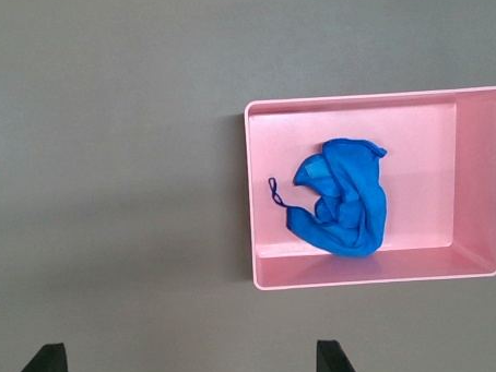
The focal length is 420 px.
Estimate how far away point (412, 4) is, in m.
0.584
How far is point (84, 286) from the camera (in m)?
0.661
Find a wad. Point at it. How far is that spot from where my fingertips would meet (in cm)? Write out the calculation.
Where the fingertips would meet: at (192, 349), depth ≈ 16.4 cm
Wad: at (349, 204), depth ≈ 60.7 cm
Forward = object depth − fingertip depth = 60.7 − 16.4 = 44.3 cm
Right of the fingertips ≈ 19.6 cm
Down from the fingertips ≈ -4.7 cm
Straight-line distance = √(forward² + right² + down²) = √(44.3² + 19.6² + (-4.7)²) = 48.7 cm
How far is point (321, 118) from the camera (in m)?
0.612
